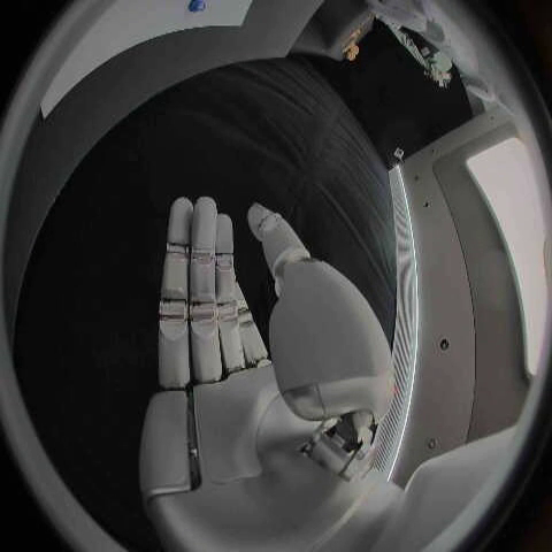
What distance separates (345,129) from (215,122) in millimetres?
1589

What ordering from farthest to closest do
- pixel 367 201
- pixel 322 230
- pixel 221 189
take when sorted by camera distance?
1. pixel 367 201
2. pixel 322 230
3. pixel 221 189

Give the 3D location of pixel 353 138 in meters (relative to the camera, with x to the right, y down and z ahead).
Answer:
(1.003, -1.351, 1.458)

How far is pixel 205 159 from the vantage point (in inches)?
22.24

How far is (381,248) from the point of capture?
1.266m

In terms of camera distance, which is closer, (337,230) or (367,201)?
(337,230)

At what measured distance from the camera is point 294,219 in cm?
75.9

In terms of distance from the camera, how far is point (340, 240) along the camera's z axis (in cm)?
93.1

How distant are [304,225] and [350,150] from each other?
1208mm

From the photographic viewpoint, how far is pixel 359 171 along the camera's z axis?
131.4 centimetres

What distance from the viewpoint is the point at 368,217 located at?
1219 mm

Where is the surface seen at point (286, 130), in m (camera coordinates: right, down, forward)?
(0.104, -0.785, 0.867)

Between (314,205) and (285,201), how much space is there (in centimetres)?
21.3

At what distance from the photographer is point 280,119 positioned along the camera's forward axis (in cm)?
85.7

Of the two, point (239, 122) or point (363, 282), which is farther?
point (363, 282)

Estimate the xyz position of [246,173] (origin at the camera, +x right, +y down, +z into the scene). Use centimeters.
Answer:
(-11.5, -38.8, 66.2)

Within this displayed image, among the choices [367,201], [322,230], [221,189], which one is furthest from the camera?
[367,201]

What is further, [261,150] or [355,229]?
[355,229]

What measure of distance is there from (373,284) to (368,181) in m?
0.996

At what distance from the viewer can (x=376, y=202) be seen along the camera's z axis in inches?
55.32

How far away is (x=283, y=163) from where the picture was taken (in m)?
0.792

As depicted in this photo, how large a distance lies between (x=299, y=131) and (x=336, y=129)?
0.691 m

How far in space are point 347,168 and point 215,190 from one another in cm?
122.0
